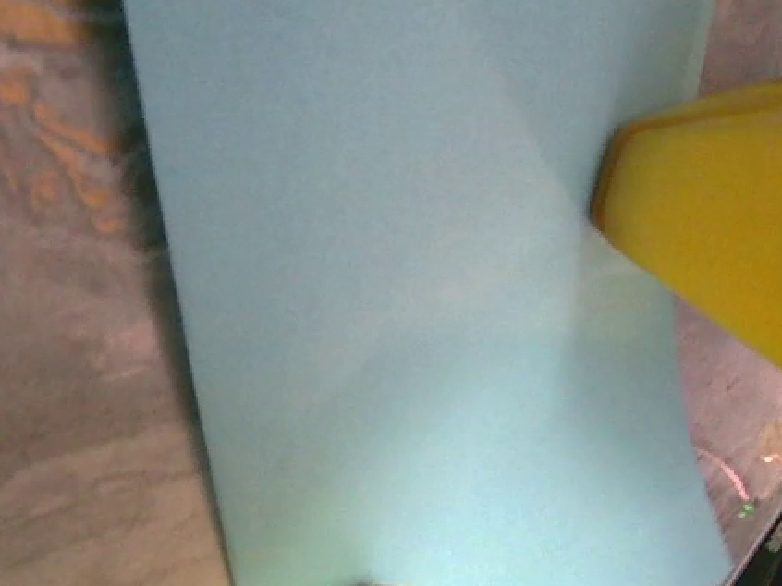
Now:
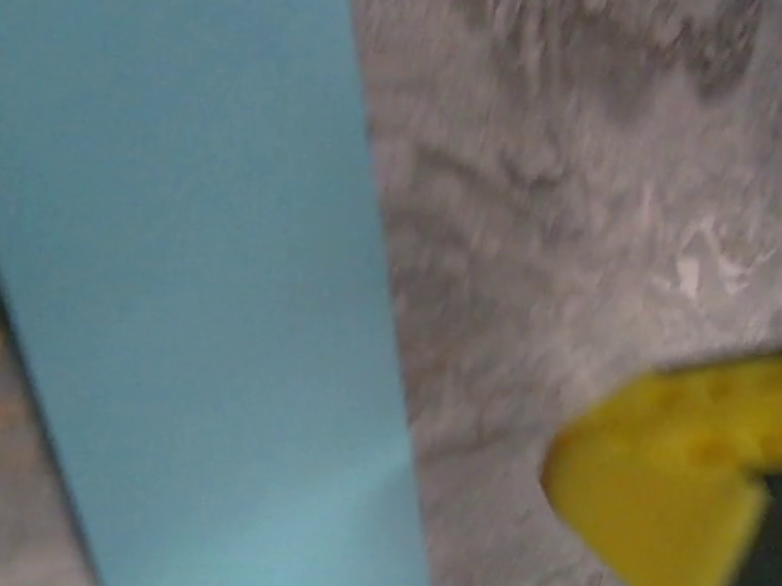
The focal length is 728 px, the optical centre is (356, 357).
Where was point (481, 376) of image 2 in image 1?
hidden
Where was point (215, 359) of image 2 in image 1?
[494, 16]
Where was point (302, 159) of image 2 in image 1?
out of view
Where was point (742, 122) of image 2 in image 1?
out of view
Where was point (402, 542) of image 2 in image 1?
[631, 410]
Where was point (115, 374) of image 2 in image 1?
out of view
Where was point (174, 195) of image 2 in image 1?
out of view
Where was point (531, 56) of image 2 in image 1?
out of view
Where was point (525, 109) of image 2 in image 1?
out of view
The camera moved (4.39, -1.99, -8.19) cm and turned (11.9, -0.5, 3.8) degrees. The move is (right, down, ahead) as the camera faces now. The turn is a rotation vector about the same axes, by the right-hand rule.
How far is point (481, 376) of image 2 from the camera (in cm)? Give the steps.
In image 1: hidden, so can't triangulate
Depth by eye ≈ 23.9 cm
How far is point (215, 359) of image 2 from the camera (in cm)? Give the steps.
In image 1: (494, 16)
Lens distortion: small
Corrected for the turn = (494, 16) rotated by (-11.9, 0.5, -3.8) degrees = (474, 178)
Disparity in x = 474 - 215 = 259 px
Pixels from centre = 474 - 356 = 118 px
Depth = (focal length * move right - pixels from centre * move ahead) / disparity = (728 * 4.39 - 118 * (-8.19)) / 259 = (3195.92 - (-966.42)) / 259 = 4162.34 / 259 = 16.1 cm
